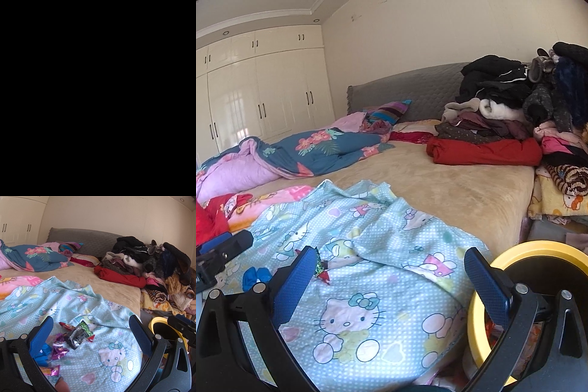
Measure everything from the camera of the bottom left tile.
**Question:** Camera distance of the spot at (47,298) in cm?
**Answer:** Looks like 32.8cm.

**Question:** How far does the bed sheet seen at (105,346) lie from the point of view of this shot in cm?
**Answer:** Maybe 24.4cm.

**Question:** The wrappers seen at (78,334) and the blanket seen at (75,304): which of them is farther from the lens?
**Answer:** That would be the blanket.

